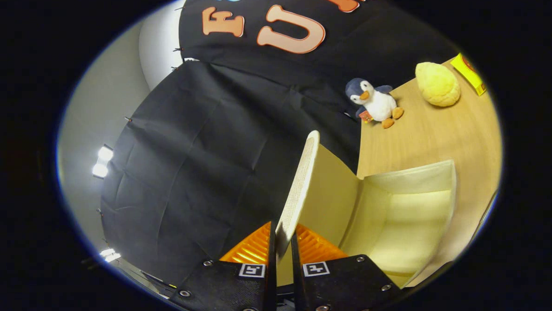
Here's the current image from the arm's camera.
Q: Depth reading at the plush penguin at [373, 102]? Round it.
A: 42 cm
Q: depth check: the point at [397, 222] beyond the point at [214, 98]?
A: No
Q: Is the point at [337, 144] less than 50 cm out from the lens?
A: No
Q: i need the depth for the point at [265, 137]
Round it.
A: 89 cm
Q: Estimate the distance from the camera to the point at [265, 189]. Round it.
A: 82 cm
